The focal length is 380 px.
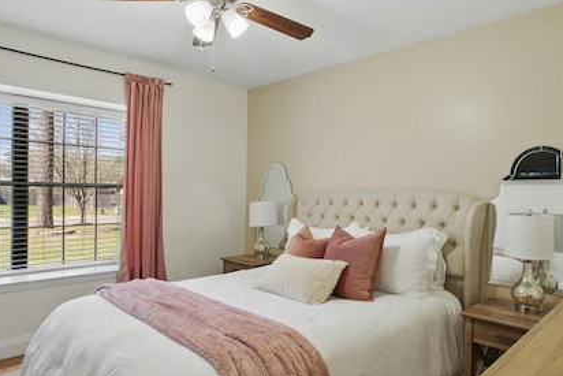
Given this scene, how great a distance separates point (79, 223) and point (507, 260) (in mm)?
3661

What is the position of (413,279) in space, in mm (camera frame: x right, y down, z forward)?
(873, 602, 2417)

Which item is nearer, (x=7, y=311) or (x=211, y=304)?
(x=211, y=304)

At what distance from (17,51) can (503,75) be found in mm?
3657

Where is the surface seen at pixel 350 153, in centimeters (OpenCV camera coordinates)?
(66, -32, 351)

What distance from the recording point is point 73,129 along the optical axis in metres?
3.68

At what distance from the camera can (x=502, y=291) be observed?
248 cm

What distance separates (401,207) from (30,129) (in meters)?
3.23

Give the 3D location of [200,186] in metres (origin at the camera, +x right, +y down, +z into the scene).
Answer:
(-0.87, -0.01, 4.24)

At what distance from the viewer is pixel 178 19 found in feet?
9.29

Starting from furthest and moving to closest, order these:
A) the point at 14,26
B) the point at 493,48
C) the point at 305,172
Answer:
the point at 305,172, the point at 14,26, the point at 493,48

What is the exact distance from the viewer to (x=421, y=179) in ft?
9.70

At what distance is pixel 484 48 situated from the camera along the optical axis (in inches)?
102

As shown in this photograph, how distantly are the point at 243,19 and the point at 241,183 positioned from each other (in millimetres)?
2672

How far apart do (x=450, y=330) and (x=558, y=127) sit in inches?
56.7

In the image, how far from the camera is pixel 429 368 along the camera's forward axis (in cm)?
208

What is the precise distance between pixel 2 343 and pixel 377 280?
2.96 m

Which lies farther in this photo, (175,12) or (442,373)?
(175,12)

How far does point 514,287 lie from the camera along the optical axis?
2165 millimetres

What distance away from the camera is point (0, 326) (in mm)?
3160

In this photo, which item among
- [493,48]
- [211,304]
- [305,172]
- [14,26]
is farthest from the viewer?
[305,172]

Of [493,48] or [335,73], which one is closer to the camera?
[493,48]

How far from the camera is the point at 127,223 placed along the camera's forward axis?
3619mm
